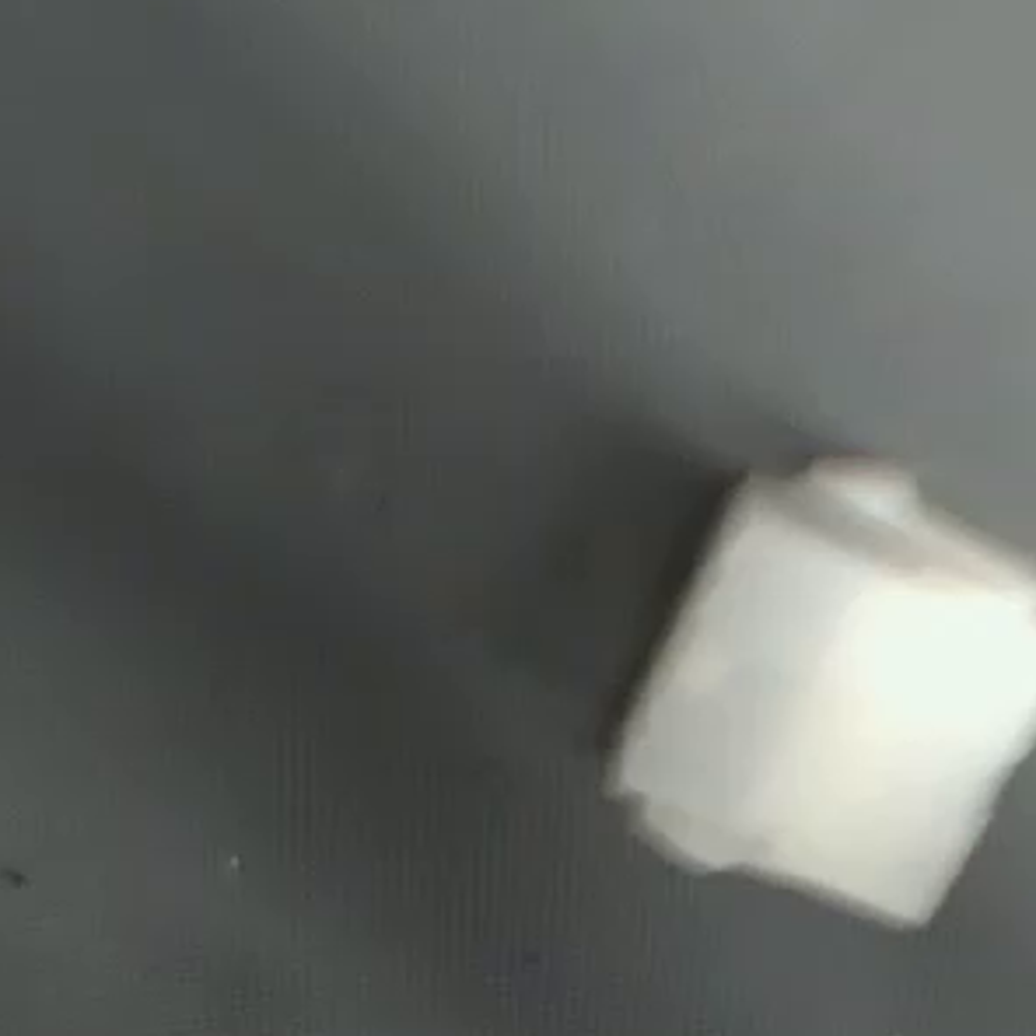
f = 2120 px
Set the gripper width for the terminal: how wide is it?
Roughly 2.7 centimetres

